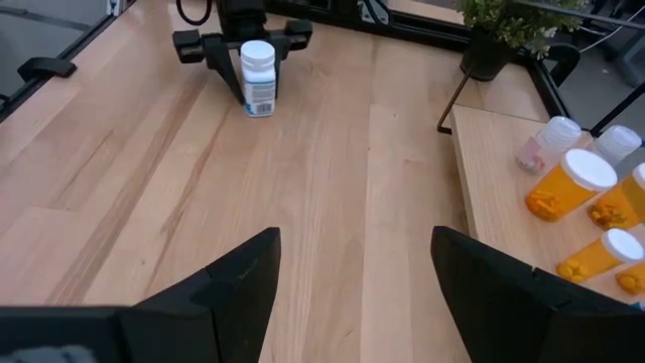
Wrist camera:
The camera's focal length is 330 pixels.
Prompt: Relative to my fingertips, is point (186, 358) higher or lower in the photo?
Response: Lower

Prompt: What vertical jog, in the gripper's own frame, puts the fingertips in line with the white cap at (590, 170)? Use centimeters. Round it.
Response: Down by 4cm

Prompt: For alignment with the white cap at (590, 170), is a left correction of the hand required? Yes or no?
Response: No

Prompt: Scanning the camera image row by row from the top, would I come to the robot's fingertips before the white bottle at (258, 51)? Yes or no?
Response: No

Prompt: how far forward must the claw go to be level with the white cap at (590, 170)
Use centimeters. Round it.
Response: 18cm

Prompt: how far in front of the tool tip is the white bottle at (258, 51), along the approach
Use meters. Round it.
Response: 0.31m

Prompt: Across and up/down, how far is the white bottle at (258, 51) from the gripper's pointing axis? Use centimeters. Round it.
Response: Left by 9cm and up by 6cm

